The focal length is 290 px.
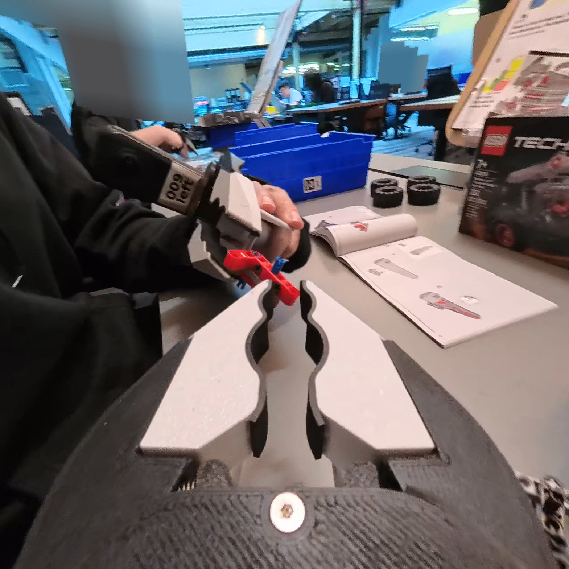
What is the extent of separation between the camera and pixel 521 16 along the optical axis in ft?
1.582

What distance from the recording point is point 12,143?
1.042ft

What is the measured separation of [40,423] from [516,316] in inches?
16.27

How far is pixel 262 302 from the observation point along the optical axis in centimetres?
11.4

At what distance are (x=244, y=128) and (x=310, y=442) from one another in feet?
5.908

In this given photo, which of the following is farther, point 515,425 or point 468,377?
point 468,377

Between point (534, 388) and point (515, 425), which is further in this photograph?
point (534, 388)

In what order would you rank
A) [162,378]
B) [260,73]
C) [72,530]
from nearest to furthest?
[72,530] < [162,378] < [260,73]

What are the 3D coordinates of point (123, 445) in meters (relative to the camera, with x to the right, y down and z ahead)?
(-0.035, 0.035, 0.061)

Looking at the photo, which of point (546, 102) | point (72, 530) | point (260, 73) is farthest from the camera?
point (260, 73)

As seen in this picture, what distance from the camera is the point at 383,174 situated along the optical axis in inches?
30.91

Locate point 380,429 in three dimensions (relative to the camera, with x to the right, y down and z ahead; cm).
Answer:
(2.2, 3.4, 6.4)

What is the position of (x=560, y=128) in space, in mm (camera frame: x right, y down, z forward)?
(268, -149, 296)

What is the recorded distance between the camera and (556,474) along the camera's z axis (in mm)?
149

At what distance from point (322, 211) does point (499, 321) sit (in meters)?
0.386

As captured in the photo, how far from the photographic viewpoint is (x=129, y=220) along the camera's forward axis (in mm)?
390

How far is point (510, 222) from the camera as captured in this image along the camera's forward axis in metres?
0.358

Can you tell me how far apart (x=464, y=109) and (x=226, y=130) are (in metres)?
1.391

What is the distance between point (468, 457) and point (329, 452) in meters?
0.031

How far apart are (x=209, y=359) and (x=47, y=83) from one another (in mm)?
6808

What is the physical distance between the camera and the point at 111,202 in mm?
394

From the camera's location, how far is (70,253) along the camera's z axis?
35.0cm
